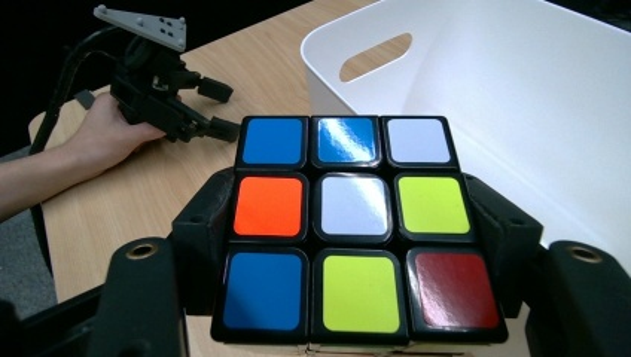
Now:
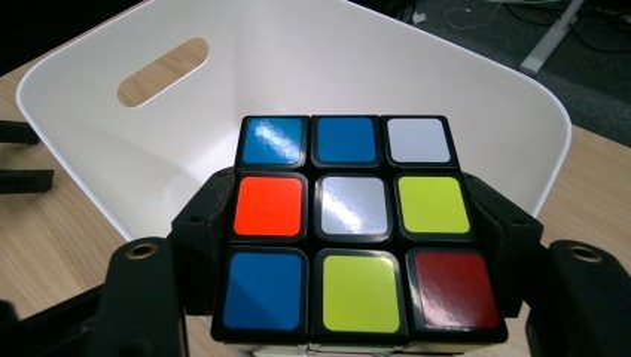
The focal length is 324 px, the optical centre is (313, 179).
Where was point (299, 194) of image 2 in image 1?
moved
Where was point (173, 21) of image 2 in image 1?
[399, 14]
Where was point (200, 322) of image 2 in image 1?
hidden
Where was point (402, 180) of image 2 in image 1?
moved
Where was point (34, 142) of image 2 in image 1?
[225, 100]
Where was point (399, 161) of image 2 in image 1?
moved
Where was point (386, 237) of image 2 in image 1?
moved
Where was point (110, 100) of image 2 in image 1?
[335, 71]
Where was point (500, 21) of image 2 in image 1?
out of view
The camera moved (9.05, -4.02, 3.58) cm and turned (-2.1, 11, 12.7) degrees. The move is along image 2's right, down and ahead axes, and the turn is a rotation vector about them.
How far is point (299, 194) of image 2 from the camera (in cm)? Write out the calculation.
In image 1: it moved, so can't triangulate
Depth by eye ~ 8.1 cm
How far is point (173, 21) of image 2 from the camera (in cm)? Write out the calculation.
In image 1: (399, 14)
Lens distortion: small
Corrected for the turn = (399, 14) rotated by (2.1, -11, -12.7) degrees = (297, -6)
Shift in x = 297 - 173 = 124 px
Pixels from centre = 297 - 313 = -16 px
Depth = (focal length * move right - pixels from centre * move ahead) / shift = (324 * 9.05 - (-16) * 3.58) / 124 = (2932.2 - (-57.28)) / 124 = 2989.48 / 124 = 24.1 cm
